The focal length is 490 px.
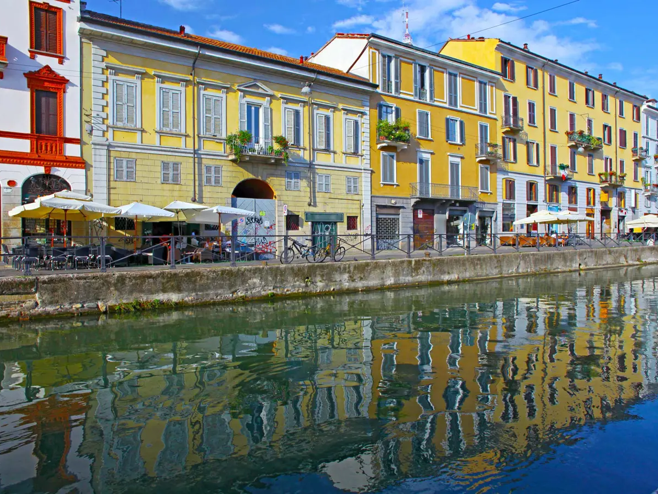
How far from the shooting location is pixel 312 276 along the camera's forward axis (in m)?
14.0

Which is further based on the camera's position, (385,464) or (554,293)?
(554,293)

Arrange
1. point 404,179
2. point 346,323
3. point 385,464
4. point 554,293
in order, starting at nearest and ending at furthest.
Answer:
point 385,464 < point 346,323 < point 554,293 < point 404,179

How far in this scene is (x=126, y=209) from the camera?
14.1 meters

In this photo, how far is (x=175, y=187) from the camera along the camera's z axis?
61.0 ft

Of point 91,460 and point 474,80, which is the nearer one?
point 91,460

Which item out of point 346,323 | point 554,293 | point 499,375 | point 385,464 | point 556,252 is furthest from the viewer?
point 556,252

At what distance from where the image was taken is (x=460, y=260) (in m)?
17.5

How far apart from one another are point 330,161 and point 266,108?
396 cm

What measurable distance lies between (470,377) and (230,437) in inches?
127

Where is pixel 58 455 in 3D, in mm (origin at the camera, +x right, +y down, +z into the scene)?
(-2324, 1792, 4151)

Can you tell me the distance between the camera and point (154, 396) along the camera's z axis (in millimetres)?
5651

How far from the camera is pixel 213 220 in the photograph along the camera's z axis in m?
16.6

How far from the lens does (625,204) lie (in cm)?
4135

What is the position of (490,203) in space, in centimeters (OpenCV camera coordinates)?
(1000, -267, 3027)

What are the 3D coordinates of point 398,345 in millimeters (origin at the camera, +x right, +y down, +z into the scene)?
(1147, 1629, 8070)

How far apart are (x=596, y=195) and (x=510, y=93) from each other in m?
12.6

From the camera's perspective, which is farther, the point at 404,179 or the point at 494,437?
the point at 404,179

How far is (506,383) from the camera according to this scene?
5.94m

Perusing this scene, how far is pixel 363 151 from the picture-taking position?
24.3 meters

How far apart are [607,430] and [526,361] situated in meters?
2.39

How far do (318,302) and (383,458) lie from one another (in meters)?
9.02

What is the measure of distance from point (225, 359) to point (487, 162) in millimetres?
26605
